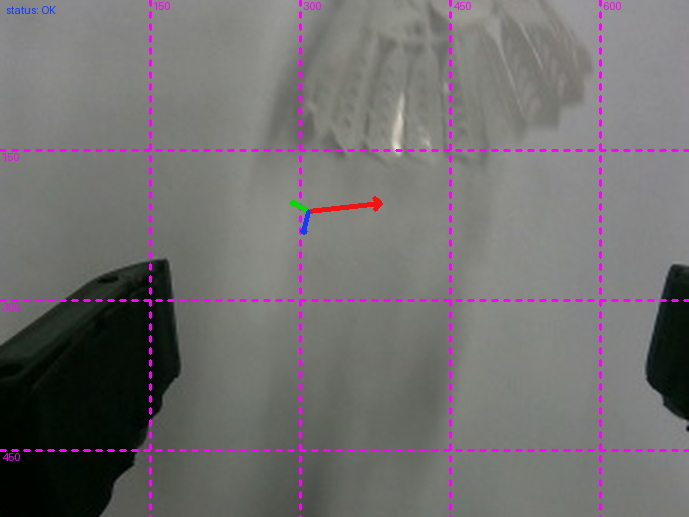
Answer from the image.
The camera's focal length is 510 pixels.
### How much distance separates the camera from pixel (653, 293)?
15.8 centimeters

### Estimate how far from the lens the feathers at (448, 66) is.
14.7 centimeters

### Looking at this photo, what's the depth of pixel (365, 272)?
14.9 centimeters

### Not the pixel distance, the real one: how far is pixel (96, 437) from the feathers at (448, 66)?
12.9 centimeters

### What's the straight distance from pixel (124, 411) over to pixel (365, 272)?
8.5 centimeters

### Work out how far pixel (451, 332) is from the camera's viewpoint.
15.3 centimeters

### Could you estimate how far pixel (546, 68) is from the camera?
15.0 centimeters

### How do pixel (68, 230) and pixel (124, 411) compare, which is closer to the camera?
pixel (124, 411)

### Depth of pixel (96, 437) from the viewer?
7.0 centimeters

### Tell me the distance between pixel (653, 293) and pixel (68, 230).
17.8 centimeters

